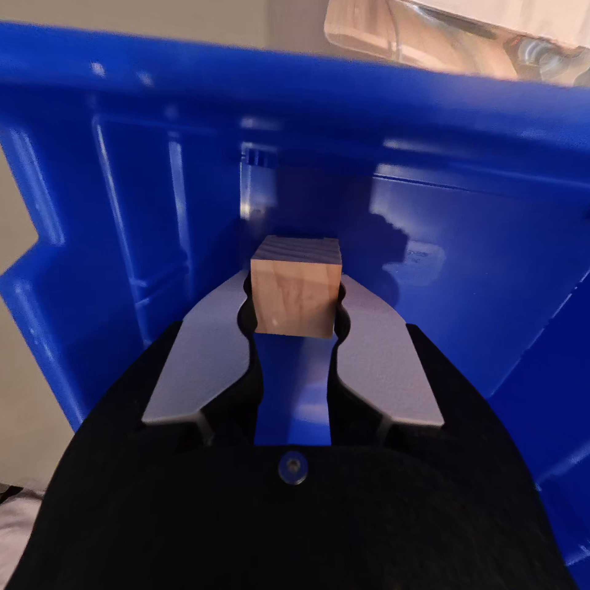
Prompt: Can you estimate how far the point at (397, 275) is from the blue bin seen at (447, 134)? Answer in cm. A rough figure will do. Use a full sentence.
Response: The actual distance between the blue bin seen at (447, 134) and the point at (397, 275) is close to 12 cm.

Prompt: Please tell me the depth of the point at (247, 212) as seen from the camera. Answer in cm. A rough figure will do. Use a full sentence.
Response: Seen from the camera, the point at (247, 212) lies at a depth of 13 cm.

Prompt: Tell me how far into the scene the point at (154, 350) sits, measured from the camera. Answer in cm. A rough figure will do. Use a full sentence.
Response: From the viewpoint of this photo, the point at (154, 350) is 8 cm away.

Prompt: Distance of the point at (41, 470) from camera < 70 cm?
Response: Yes

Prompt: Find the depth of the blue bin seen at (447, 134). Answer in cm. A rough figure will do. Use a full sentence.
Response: The z-distance from the camera to the blue bin seen at (447, 134) is 3 cm.

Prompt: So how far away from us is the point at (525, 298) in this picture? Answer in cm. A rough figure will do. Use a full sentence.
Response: Along the camera's viewing axis, the point at (525, 298) is 14 cm out.

